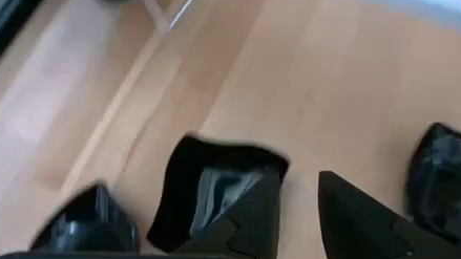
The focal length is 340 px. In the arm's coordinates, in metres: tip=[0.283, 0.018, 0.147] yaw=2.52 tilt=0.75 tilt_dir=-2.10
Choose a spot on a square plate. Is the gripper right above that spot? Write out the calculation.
Square plate: at (213, 189)
Going straight down, the gripper lands at: (289, 237)
Offset right in the image ≈ -0.057 m
Offset up in the image ≈ 0.035 m
Image right, in the arm's axes = (cos(yaw), sin(yaw)) = (cos(2.52), sin(2.52)) = (-0.813, 0.582)
Image up, in the arm's axes = (-sin(yaw), cos(yaw)) = (-0.582, -0.813)
Move = offset right * image right + offset up * image up = -0.057 * (-0.813, 0.582) + 0.035 * (-0.582, -0.813) = (0.026, -0.062) m
Target = tip + move = (0.283, 0.018) + (0.026, -0.062) = (0.309, -0.044) m
Distance to move = sqrt(0.026^2 + (-0.062)^2) = 0.067 m
Lined up (within 0.02 m)? 0.067 >= 0.02, so no
